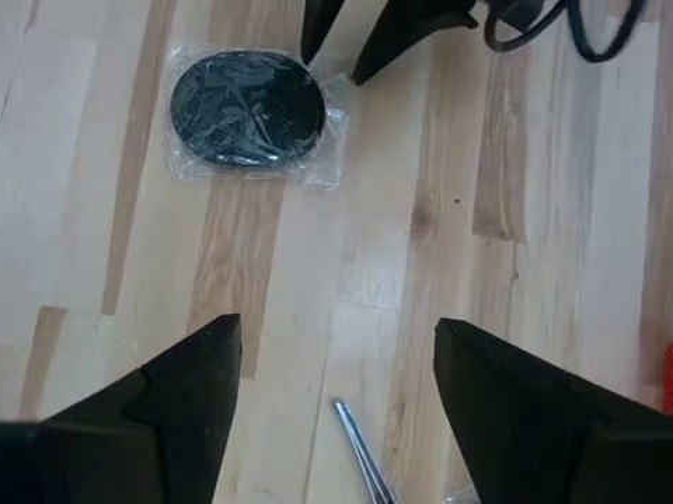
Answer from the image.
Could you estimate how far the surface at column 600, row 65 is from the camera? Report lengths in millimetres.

353 mm.

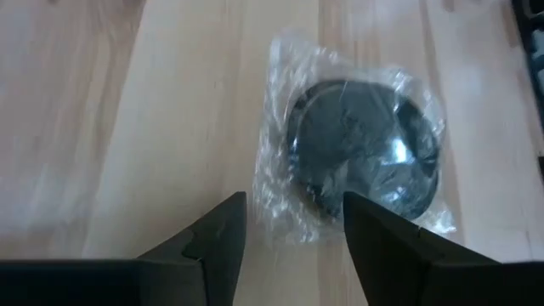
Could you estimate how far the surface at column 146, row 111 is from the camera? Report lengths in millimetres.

108 mm.

